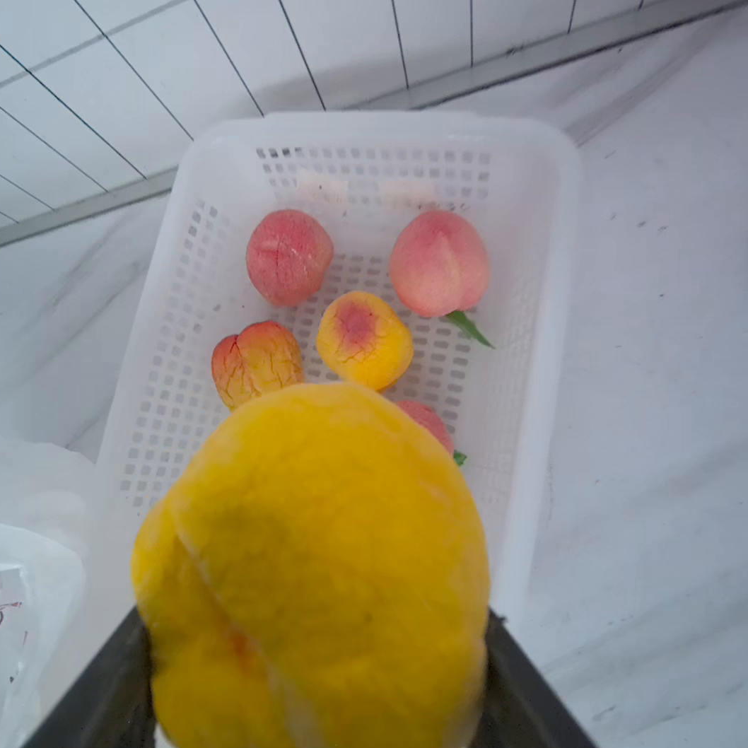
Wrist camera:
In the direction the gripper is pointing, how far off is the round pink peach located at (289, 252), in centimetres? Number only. 29.4
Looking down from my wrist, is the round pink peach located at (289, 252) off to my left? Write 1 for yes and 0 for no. 1
